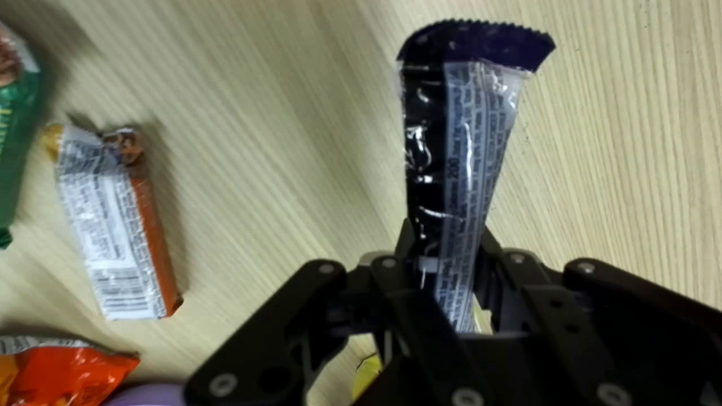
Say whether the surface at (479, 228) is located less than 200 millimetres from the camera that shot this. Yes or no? Yes.
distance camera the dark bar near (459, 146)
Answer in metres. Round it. 0.12 metres.
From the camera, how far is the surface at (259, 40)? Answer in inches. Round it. 8 inches.
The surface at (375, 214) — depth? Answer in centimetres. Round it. 27 centimetres.
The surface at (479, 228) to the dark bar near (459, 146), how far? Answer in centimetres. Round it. 3 centimetres.
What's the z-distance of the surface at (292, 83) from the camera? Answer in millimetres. 223 millimetres.
